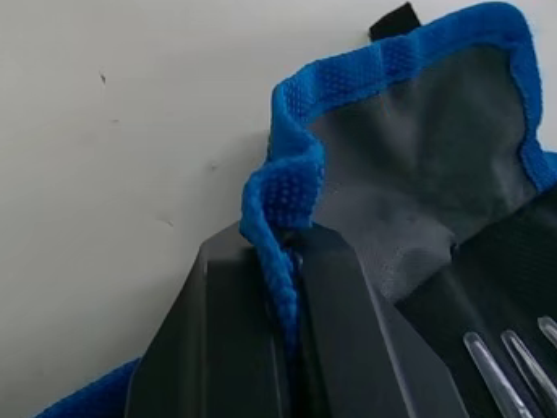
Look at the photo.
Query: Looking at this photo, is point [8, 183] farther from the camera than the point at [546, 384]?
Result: No.
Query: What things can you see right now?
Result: A black fabric item with blue edging, shiny metal tools, gripper fingers and a white surface.
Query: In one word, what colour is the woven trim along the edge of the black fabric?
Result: Blue
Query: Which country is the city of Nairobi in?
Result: Kenya
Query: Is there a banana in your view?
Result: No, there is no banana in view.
